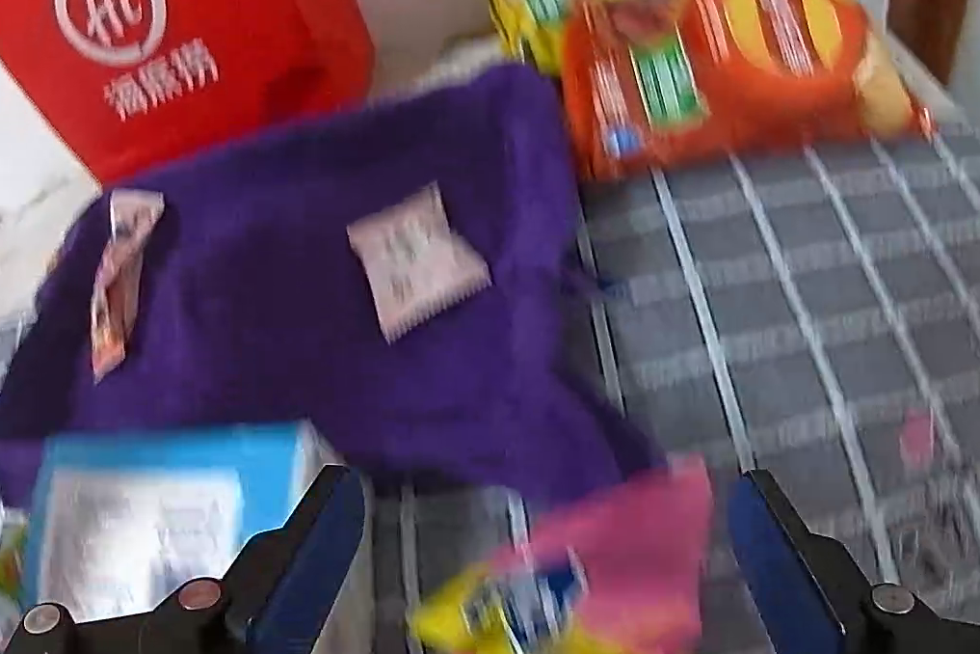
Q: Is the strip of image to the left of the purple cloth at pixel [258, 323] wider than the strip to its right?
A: no
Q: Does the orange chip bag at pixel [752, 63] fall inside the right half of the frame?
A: yes
